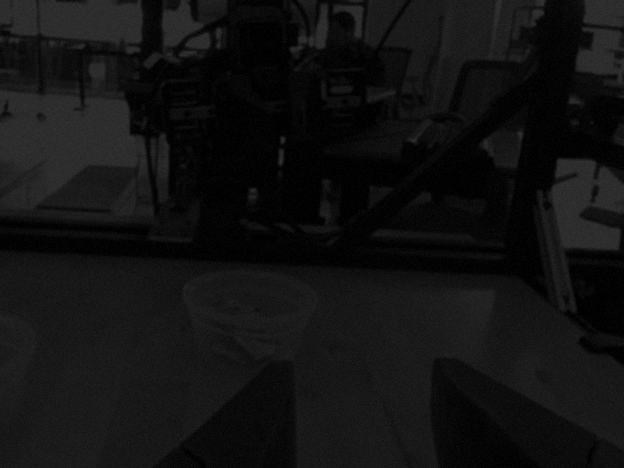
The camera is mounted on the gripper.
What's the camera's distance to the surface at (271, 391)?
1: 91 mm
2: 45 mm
1: 91 mm

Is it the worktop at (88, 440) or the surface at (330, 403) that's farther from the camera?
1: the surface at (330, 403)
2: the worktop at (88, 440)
1: the surface at (330, 403)

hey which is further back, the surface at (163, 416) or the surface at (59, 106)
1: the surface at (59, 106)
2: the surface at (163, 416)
1: the surface at (59, 106)

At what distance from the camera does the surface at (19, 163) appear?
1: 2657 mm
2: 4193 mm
2: 4193 mm

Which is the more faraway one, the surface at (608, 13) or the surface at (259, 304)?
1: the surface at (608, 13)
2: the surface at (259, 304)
1: the surface at (608, 13)

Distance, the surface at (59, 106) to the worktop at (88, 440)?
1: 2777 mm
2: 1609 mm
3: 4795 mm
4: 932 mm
3: 4795 mm

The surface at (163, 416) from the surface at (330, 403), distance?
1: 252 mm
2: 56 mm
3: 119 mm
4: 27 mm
3: 119 mm

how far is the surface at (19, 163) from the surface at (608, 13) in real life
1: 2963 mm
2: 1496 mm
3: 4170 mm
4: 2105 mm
3: 4170 mm

